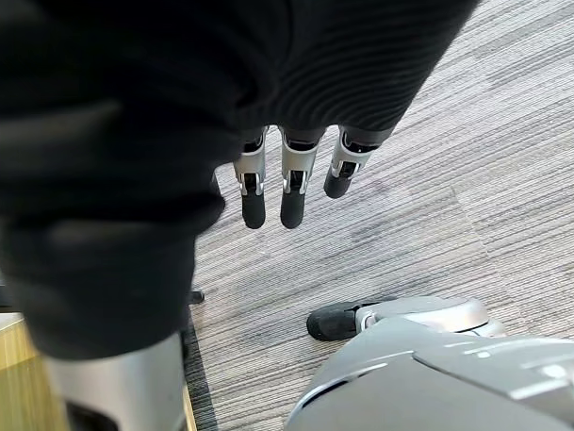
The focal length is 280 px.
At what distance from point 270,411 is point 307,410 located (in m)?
0.498

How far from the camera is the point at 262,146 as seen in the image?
12.8 centimetres

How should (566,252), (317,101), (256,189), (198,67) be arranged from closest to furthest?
1. (198,67)
2. (317,101)
3. (256,189)
4. (566,252)

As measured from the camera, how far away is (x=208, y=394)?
0.549m

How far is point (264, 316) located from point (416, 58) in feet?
1.794

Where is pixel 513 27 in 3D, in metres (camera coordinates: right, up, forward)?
(0.412, 0.342, 0.540)

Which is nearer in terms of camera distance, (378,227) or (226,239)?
(378,227)

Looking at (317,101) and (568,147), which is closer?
(317,101)

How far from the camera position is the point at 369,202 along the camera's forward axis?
54.4 cm

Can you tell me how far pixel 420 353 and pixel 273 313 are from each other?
46.0 cm

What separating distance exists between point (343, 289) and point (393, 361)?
0.421m

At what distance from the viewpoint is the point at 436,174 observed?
1.715ft

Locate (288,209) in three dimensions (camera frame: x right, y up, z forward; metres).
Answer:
(0.001, 0.004, 0.193)

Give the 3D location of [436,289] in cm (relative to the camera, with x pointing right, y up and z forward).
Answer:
(25.3, -12.5, 48.3)

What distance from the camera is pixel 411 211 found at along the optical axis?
1.709 ft

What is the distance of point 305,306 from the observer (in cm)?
53.6

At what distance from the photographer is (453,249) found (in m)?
0.490

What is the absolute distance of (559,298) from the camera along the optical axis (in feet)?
1.430

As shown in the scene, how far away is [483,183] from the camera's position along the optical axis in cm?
50.0

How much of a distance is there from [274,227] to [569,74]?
0.581 meters

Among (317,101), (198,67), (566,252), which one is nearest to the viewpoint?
(198,67)

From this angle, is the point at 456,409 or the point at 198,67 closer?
the point at 198,67

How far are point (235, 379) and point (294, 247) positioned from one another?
28.7 centimetres
